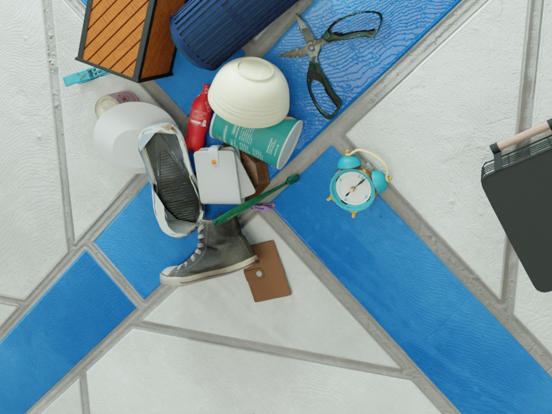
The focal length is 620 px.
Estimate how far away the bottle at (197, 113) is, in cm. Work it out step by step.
Opposite edges: (207, 84), (192, 151)
Real span ≈ 13.7 cm
Span in the image = sqrt((207 - 192)^2 + (151 - 84)^2) = 69 px
Distance = focal length * real span / span in the image = 620 * 13.7 / 69 = 123.1 cm
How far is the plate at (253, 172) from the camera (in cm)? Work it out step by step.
Opposite edges: (241, 150), (248, 200)
Real span ≈ 9.9 cm
Span in the image = sqrt((248 - 241)^2 + (200 - 150)^2) = 50 px
Distance = focal length * real span / span in the image = 620 * 9.9 / 50 = 122.8 cm
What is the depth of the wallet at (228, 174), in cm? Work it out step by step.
Opposite edges: (197, 186), (253, 186)
Real span ≈ 11.0 cm
Span in the image = 253 - 197 = 56 px
Distance = focal length * real span / span in the image = 620 * 11.0 / 56 = 121.8 cm
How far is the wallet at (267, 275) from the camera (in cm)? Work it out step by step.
Opposite edges: (254, 244), (273, 299)
Real span ≈ 11.9 cm
Span in the image = sqrt((273 - 254)^2 + (299 - 244)^2) = 58 px
Distance = focal length * real span / span in the image = 620 * 11.9 / 58 = 127.2 cm
